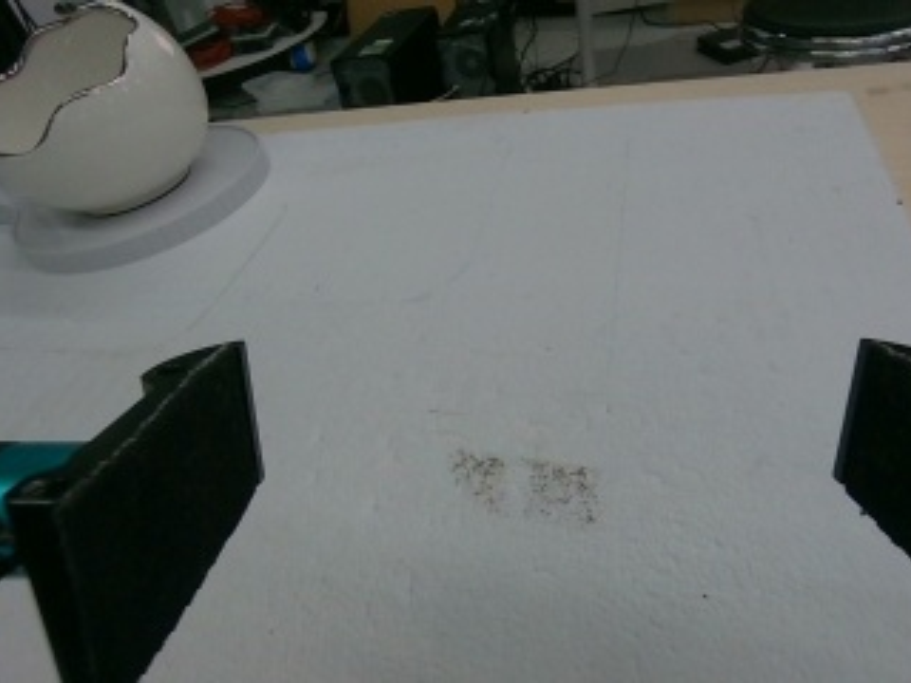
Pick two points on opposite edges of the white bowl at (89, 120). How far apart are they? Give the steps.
Physical size ~ 12.9 cm
Edge pixels: (14, 196), (175, 43)
Size in the image = sqrt((175 - 14)**2 + (196 - 43)**2) = 222 px
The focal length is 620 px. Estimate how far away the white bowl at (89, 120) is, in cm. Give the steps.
Distance = focal length * physical size / size in the image = 620 * 12.9 / 222 = 36.0 cm
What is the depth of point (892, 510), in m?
0.08
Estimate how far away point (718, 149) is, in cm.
33.9
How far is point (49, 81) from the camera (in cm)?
40.2
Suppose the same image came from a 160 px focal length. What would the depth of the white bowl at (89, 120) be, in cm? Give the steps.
Distance = focal length * physical size / size in the image = 160 * 12.9 / 222 = 9.3 cm
